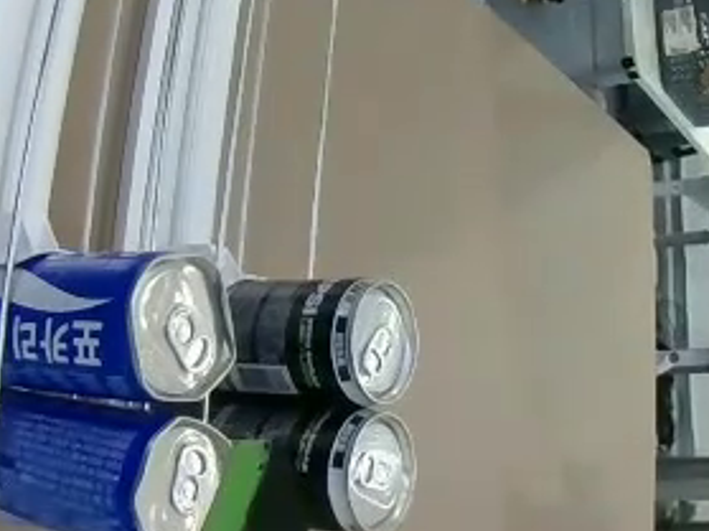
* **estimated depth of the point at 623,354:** 115 centimeters
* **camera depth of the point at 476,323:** 81 centimeters
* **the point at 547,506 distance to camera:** 92 centimeters
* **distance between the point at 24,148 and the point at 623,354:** 91 centimeters
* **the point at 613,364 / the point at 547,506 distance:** 26 centimeters
